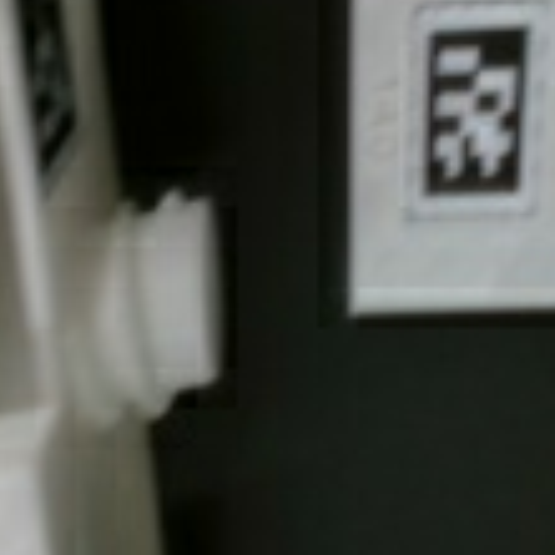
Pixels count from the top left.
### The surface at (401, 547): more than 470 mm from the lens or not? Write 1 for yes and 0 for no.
0

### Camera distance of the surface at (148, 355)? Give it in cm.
Close to 15.6 cm.

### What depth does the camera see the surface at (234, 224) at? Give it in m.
Looks like 0.186 m.

